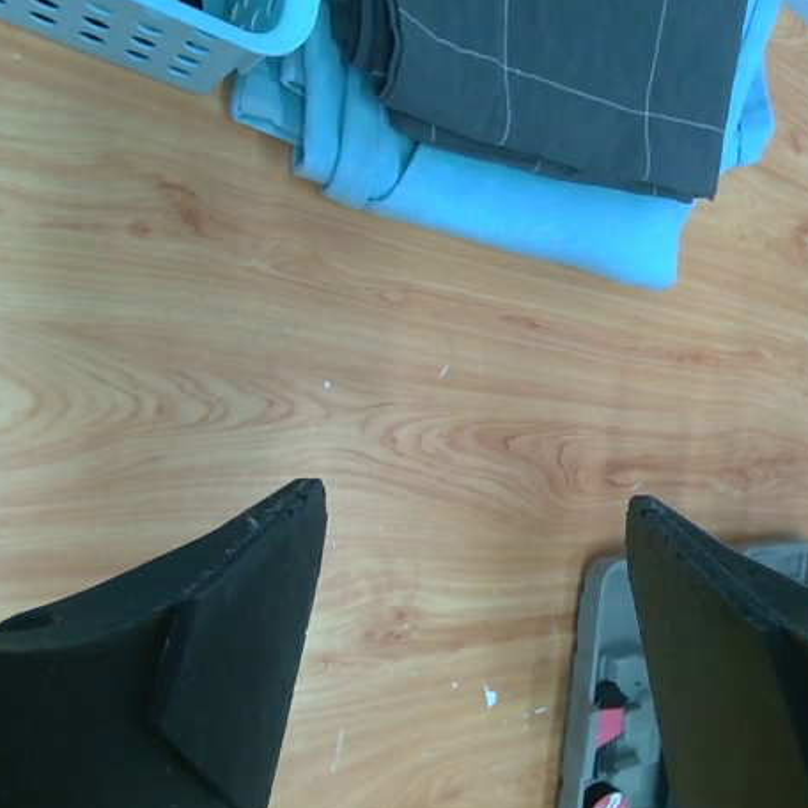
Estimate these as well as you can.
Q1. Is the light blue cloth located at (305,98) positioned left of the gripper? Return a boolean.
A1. True

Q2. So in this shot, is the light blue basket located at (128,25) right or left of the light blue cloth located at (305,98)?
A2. Left

